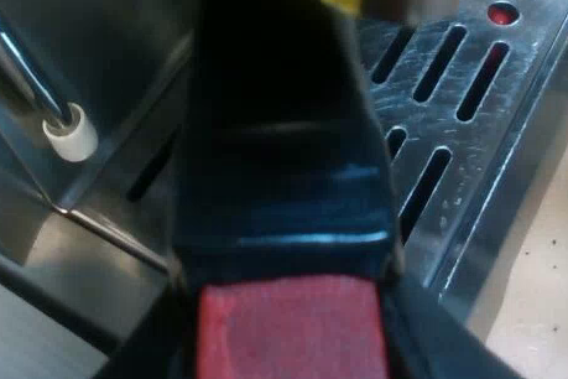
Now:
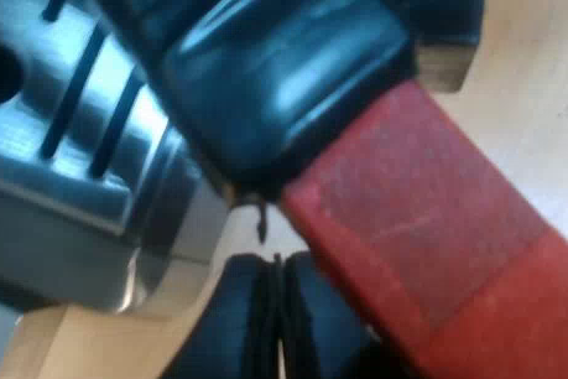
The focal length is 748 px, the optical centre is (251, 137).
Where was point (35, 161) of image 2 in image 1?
hidden
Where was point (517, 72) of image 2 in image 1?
out of view
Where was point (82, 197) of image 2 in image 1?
hidden
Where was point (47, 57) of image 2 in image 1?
hidden
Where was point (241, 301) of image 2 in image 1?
on the gripper
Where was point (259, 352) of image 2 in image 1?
on the gripper
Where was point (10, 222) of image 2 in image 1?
hidden
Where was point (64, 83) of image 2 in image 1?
hidden
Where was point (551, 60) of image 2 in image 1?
out of view
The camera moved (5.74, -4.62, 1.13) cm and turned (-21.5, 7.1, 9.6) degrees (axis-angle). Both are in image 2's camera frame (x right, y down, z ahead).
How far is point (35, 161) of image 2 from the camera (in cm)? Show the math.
Same point in image 1: hidden, so can't triangulate
Estimated depth: about 21.3 cm
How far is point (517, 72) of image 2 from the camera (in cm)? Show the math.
Same point in image 1: out of view, so can't triangulate
Estimated depth: about 27.6 cm
